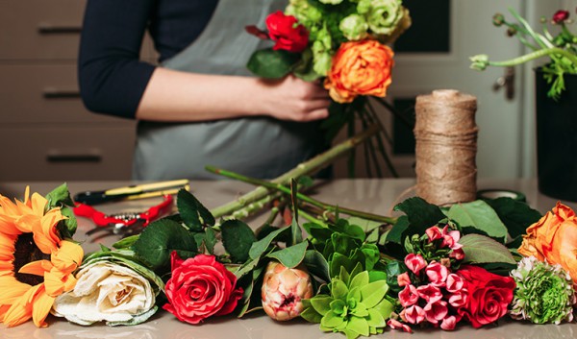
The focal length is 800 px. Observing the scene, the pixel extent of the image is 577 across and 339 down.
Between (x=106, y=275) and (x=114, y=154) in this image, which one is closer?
(x=106, y=275)

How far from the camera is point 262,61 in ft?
3.86

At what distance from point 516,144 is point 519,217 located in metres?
2.10

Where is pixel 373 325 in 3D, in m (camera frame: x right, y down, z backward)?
(0.07, 0.12, -0.63)

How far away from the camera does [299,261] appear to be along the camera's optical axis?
0.63m

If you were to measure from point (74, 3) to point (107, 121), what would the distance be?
40 cm

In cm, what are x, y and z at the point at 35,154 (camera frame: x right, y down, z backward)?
(-86, -5, -273)

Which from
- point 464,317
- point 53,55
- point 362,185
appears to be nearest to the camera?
point 464,317

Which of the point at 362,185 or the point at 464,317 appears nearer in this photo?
the point at 464,317

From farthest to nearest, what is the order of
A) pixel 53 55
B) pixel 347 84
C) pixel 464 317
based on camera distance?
pixel 53 55 → pixel 347 84 → pixel 464 317

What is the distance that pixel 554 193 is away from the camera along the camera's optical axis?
1068mm

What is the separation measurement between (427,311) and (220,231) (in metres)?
0.19

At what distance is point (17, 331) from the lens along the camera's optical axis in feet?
2.17

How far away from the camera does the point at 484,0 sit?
2.71 metres

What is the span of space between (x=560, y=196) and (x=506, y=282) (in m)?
0.47

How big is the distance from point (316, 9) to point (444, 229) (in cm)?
50

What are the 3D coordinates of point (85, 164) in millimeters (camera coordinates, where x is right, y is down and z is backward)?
(-693, -16, -2742)

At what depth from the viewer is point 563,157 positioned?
1.02 m

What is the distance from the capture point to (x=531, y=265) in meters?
0.63

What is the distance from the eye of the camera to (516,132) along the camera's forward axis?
278 centimetres

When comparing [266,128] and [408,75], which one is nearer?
[266,128]

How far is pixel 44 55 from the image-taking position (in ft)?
8.75

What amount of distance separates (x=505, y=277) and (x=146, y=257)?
0.95ft
